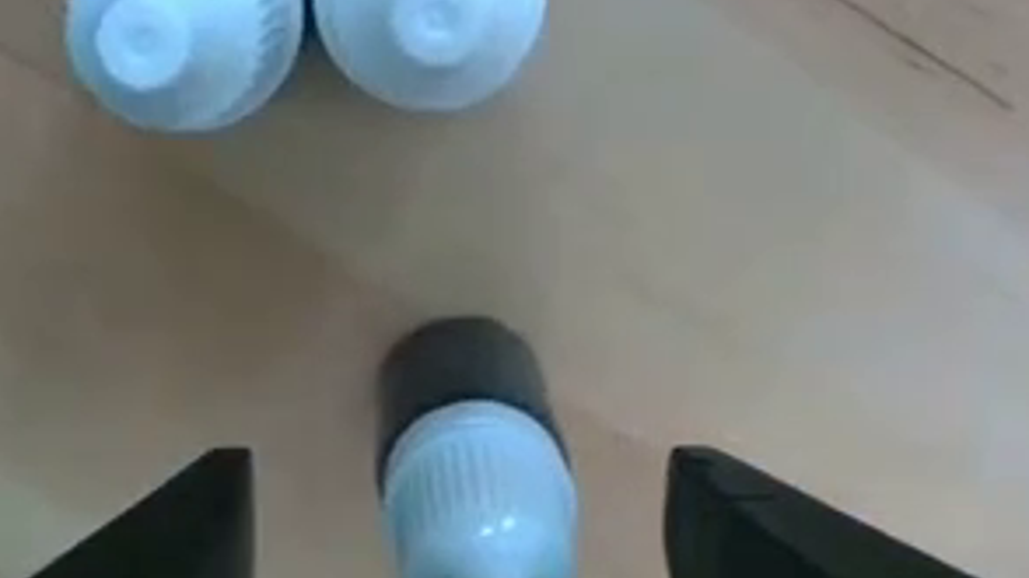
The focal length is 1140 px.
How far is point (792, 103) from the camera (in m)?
0.120
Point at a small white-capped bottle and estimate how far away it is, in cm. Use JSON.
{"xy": [183, 22], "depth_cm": 7.3}
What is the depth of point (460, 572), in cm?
9.0
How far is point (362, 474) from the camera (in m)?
0.134
